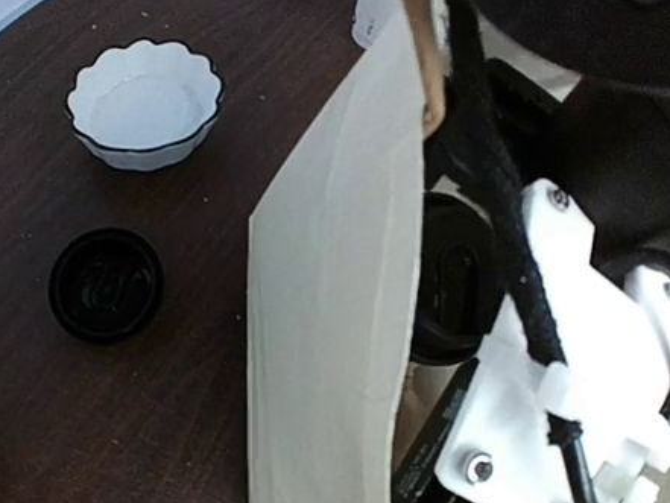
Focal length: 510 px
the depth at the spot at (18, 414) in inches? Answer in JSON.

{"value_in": 12}

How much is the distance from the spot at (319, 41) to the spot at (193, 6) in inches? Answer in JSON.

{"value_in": 6}

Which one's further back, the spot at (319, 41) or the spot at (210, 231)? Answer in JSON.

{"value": "spot at (319, 41)"}

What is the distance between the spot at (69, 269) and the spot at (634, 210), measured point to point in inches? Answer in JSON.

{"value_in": 14}

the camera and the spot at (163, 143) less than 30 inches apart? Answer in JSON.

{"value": true}

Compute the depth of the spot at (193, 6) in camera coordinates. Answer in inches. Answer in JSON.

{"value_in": 21}

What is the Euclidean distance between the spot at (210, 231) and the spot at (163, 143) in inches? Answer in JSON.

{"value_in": 4}

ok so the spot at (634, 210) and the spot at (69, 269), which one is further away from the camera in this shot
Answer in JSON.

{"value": "spot at (69, 269)"}

